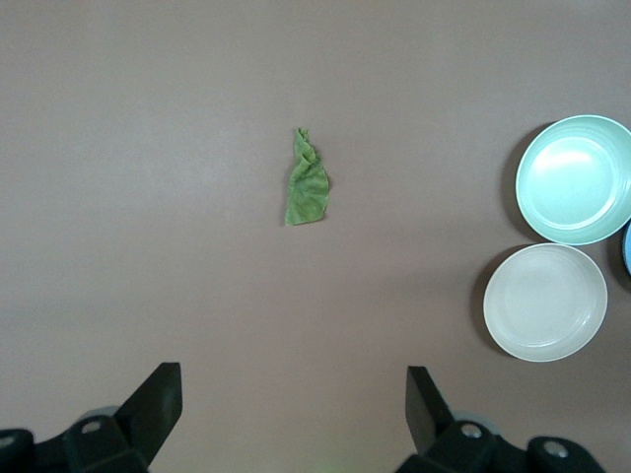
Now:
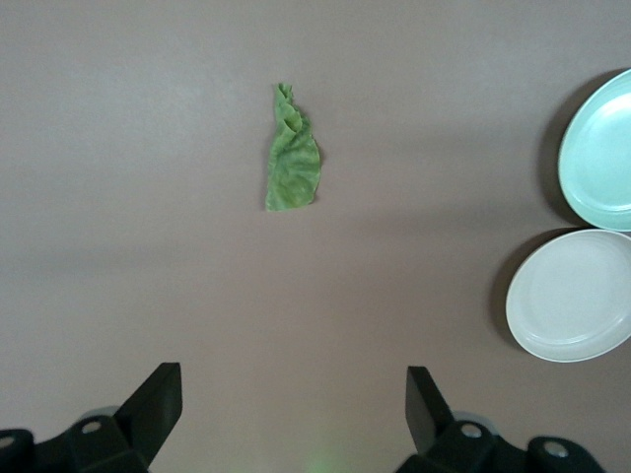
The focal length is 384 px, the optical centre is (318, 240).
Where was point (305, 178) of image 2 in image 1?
[316, 200]
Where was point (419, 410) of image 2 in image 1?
on the gripper
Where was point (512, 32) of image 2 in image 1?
[472, 93]
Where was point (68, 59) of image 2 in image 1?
[142, 109]
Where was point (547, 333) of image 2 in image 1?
[521, 336]
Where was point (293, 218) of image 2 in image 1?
[306, 232]
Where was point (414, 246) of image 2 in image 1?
[405, 258]
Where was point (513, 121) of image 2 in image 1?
[478, 158]
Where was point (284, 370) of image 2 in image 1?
[294, 367]
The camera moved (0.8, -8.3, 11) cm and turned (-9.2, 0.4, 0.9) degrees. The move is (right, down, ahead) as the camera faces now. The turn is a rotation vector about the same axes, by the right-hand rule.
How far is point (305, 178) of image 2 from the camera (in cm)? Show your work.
In image 1: (316, 200)
Lens distortion: small
With the camera's turn undone = (316, 200) rotated by (9.2, -0.4, -0.9) degrees = (312, 136)
Parallax in y = 136 − 178 = -42 px
Pixels from centre = 136 − 240 = -104 px
Depth = (focal length × move down − pixels from centre × move ahead) / parallax = (384 × (-8.3) − (-104) × 11) / (-42) = (-3187.2 − (-1144)) / (-42) = -2043.2 / (-42) = 48.6 cm
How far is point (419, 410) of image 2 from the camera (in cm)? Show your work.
In image 1: it moves with the camera, so can't triangulate
Estimated depth ≈ 12.9 cm
